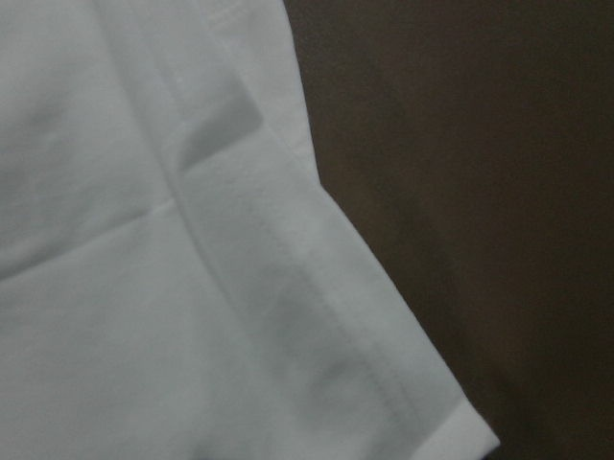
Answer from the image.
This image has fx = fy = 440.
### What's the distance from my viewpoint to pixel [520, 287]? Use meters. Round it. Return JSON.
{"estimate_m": 0.15}

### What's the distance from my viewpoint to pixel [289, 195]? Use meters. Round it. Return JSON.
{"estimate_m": 0.15}

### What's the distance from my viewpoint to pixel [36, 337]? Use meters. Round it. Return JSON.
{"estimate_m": 0.14}

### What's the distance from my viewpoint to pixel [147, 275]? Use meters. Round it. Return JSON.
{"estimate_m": 0.14}

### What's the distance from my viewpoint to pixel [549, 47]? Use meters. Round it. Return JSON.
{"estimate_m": 0.16}

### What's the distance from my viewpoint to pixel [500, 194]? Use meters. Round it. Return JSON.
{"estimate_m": 0.16}

